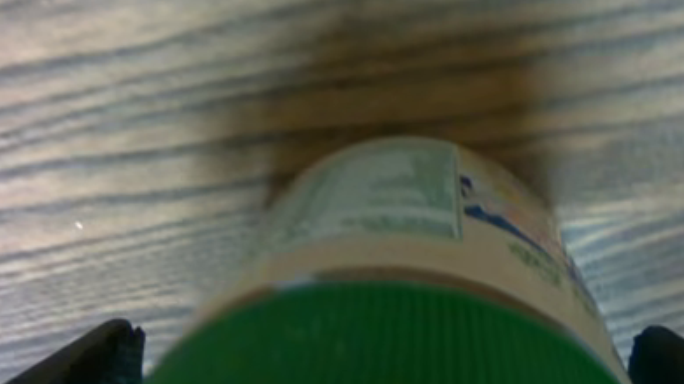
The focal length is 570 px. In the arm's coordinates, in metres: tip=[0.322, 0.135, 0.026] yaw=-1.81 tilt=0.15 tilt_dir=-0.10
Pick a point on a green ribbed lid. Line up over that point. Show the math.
Green ribbed lid: at (391, 341)
Spot straight below the gripper: (405, 259)
Error right in the picture ≈ 0.000 m
Error up in the picture ≈ 0.023 m, after correcting for the viewing angle (in raw pixels, the point is below the landing spot)
Picture right, in the arm's axes = (cos(yaw), sin(yaw)) = (cos(-1.81), sin(-1.81)) = (-0.237, -0.972)
Picture up, in the arm's axes = (-sin(yaw), cos(yaw)) = (0.972, -0.237)
Move = error right · picture right + error up · picture up = 0.000 · (-0.237, -0.972) + 0.023 · (0.972, -0.237) = (0.022, -0.005) m
Goal = tip + move = (0.322, 0.135) + (0.022, -0.005) = (0.344, 0.130) m
Distance to move = √(0.022² + (-0.005)²) = 0.023 m
Already lined up (within 0.02 m)? 0.023 ≥ 0.02, so no
